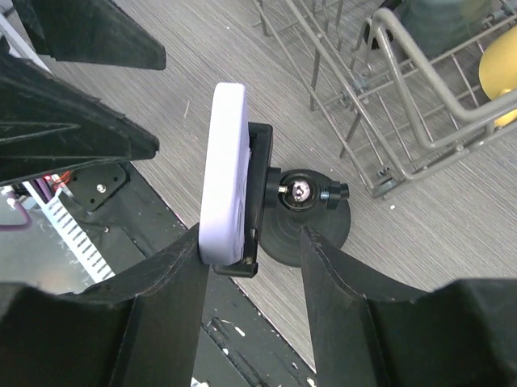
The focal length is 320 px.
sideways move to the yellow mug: 0.226 m to the right
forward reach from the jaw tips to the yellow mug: 0.201 m
